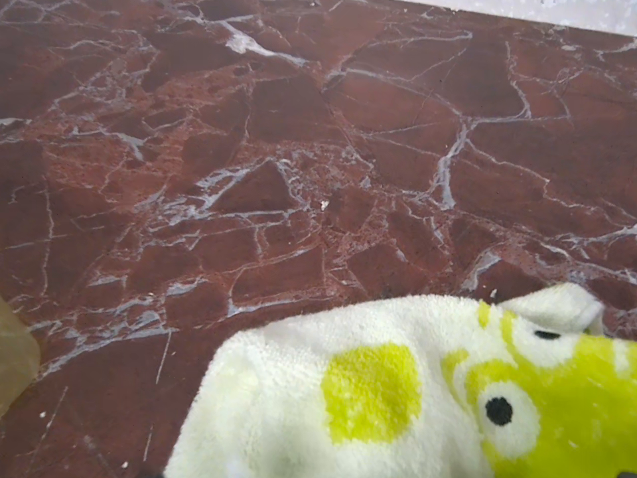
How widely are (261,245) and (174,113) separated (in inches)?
4.68

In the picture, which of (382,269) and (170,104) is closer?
(382,269)

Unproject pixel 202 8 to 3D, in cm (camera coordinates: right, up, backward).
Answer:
(-9.1, 17.5, -38.2)

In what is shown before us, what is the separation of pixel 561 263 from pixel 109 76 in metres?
0.312

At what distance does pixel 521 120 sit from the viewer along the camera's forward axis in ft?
0.971

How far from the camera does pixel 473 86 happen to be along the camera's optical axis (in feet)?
1.049

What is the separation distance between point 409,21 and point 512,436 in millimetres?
329

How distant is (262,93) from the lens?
0.317 metres

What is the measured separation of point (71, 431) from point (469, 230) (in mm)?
200

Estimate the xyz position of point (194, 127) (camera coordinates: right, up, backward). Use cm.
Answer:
(-7.5, 6.6, -29.6)

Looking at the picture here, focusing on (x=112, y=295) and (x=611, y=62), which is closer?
(x=112, y=295)

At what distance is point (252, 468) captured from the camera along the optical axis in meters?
0.133

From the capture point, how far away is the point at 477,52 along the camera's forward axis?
1.136 feet

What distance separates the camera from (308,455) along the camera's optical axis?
12.7cm

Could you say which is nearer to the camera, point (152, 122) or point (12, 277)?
point (12, 277)

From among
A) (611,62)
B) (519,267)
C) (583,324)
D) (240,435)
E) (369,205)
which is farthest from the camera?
(611,62)

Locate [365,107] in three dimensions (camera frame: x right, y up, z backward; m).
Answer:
(0.034, 0.084, -0.305)

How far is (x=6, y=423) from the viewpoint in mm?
194

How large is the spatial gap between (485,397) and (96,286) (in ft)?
0.598

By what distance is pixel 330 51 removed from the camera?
1.136 feet

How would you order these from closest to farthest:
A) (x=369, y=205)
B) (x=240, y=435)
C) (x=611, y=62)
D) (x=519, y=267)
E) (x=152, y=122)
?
(x=240, y=435)
(x=519, y=267)
(x=369, y=205)
(x=152, y=122)
(x=611, y=62)

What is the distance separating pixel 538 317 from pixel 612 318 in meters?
0.071

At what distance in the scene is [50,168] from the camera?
27.7 centimetres
